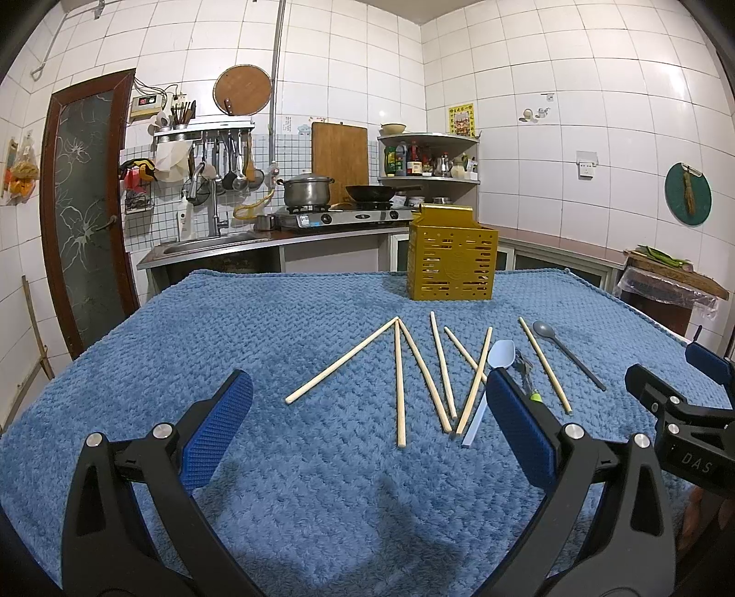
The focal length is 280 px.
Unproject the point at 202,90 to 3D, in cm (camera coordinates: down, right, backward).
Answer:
(-117.5, -95.6, -112.2)

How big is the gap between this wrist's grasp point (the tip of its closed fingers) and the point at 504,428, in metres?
0.069

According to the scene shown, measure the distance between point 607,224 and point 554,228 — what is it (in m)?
0.377

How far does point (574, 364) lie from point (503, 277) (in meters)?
0.388

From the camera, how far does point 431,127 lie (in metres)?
2.090

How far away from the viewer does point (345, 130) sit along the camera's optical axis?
5.627 ft

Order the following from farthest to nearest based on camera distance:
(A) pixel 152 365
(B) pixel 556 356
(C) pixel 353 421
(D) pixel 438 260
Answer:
(D) pixel 438 260 > (B) pixel 556 356 > (A) pixel 152 365 > (C) pixel 353 421

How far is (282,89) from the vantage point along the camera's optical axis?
1.400m

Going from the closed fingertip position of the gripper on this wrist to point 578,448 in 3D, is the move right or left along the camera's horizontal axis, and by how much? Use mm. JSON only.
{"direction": "right", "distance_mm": 57}

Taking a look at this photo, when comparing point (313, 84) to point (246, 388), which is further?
point (313, 84)

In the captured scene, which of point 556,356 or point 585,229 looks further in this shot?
point 585,229

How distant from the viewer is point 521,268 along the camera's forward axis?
47.77 inches

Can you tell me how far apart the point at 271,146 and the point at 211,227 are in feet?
1.976

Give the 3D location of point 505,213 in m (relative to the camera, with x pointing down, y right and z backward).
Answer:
(-0.554, 0.968, -1.766)

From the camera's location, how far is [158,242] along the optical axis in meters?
1.266

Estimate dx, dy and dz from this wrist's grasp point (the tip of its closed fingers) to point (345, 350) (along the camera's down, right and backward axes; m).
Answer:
(0.033, -0.026, -0.201)

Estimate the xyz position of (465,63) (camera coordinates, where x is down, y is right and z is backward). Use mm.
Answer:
(-1821, 781, -1599)

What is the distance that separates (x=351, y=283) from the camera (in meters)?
0.575

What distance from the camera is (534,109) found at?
133.2 centimetres

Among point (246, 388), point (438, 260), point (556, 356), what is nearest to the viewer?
point (246, 388)

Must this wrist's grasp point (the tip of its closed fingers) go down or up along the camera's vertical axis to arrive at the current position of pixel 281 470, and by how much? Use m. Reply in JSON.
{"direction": "down", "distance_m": 0.092}

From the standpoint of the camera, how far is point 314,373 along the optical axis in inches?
11.29

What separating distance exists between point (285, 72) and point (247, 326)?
1802 mm

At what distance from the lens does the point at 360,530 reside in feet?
0.415

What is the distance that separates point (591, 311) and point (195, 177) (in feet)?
4.958

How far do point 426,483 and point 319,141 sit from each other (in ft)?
6.181

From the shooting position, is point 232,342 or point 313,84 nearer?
point 232,342
